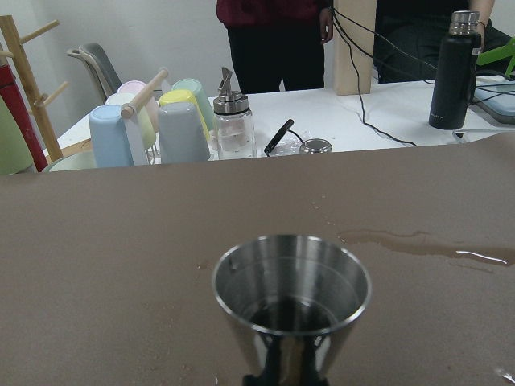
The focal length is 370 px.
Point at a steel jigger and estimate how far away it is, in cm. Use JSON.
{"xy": [291, 299], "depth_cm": 20.5}
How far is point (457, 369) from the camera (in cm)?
22.3
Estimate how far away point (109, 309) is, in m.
0.286
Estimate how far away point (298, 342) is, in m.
0.154
